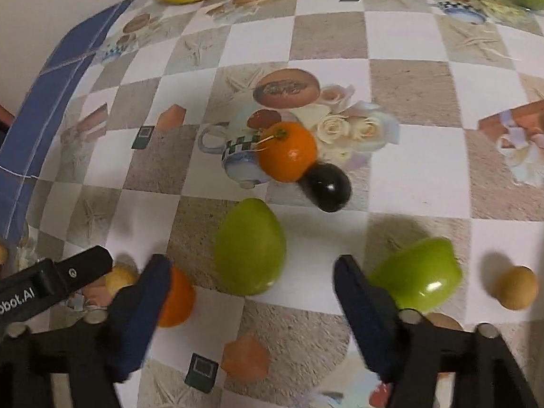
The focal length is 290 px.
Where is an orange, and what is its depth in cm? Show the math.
Position in the image: (286, 150)
Edges: (266, 172), (305, 129)
Size in pixels = sqrt((305 - 266)^2 + (172 - 129)^2) = 58 px
Real size: about 3.5 cm
Distance from the camera = focal length * real size / size in pixels = 290 * 3.5 / 58 = 17.5 cm
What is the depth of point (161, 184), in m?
0.226
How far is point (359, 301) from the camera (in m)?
0.084
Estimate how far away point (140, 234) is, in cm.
21.5
